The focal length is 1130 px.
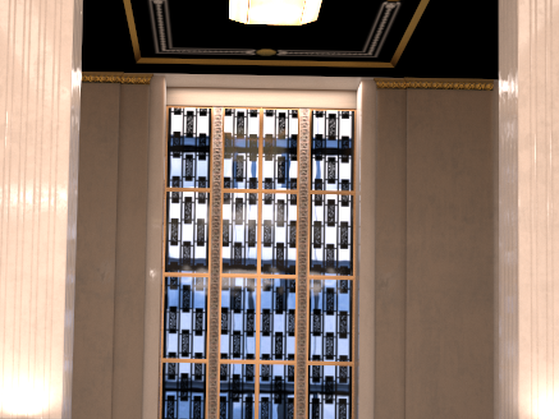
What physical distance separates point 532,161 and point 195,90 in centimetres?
847

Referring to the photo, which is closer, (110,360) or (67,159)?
(67,159)

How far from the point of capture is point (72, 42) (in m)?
10.4

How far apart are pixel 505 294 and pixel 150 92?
325 inches

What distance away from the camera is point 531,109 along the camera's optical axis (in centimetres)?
1056

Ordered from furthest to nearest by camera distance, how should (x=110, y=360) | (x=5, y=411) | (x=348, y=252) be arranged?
1. (x=348, y=252)
2. (x=110, y=360)
3. (x=5, y=411)

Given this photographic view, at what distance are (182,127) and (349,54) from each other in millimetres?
2895

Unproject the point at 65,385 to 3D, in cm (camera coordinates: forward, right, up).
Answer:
(1005, -194, -159)

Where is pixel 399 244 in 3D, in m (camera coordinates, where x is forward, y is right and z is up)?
(17.12, 1.80, -0.54)

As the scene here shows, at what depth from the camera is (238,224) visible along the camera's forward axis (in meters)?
17.7

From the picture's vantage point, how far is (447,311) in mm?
16937

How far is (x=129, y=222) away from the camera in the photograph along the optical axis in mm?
16928

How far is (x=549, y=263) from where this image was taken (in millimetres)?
10294

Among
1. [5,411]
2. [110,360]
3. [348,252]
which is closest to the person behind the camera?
[5,411]

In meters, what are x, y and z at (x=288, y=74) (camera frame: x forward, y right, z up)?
(17.37, 0.12, 2.01)

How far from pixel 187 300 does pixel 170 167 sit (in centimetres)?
211

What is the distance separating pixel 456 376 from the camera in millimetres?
16757

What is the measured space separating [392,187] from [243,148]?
2421 mm

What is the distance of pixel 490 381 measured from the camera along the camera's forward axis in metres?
16.8

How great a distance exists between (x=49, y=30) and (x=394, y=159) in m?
7.98

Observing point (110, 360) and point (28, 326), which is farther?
point (110, 360)

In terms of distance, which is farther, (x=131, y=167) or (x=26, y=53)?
(x=131, y=167)

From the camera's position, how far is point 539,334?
400 inches
